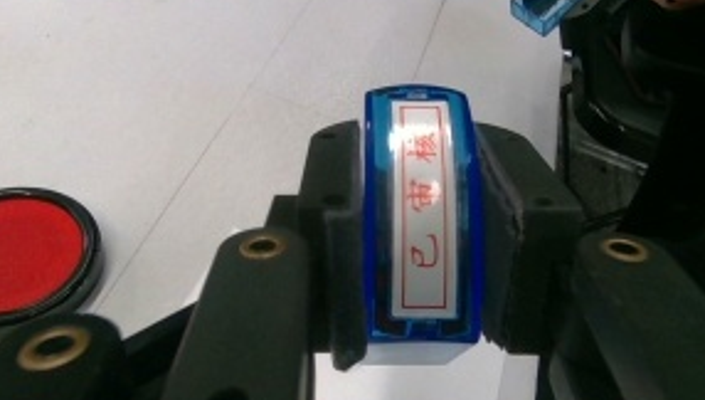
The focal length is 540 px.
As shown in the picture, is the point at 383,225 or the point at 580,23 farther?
the point at 580,23

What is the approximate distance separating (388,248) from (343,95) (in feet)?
0.852

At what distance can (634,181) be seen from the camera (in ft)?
4.306

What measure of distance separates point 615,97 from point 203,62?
68.0cm

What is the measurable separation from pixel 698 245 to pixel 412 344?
0.321 meters

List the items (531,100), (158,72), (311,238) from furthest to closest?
1. (531,100)
2. (158,72)
3. (311,238)

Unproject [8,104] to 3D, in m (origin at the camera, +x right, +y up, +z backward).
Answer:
(-0.180, 0.050, -0.289)

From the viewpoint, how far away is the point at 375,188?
10.1 cm

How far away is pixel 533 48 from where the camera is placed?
424 mm

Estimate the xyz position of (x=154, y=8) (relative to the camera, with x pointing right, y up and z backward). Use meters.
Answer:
(-0.129, 0.125, -0.360)

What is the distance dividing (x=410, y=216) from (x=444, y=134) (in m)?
0.018

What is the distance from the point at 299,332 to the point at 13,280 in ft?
0.676

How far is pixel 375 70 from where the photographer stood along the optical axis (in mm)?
368

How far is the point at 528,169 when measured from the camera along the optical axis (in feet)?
0.313

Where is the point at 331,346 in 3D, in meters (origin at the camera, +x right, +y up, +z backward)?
(-0.004, -0.026, -0.094)

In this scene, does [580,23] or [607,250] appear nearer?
[607,250]

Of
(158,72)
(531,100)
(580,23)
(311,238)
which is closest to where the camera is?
(311,238)

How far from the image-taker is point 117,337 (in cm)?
6.5

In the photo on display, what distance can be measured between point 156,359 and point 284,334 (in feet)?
0.078

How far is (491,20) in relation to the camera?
0.437m

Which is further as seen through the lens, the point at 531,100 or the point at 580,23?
the point at 531,100

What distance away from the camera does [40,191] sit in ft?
0.811

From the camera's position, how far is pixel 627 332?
61mm
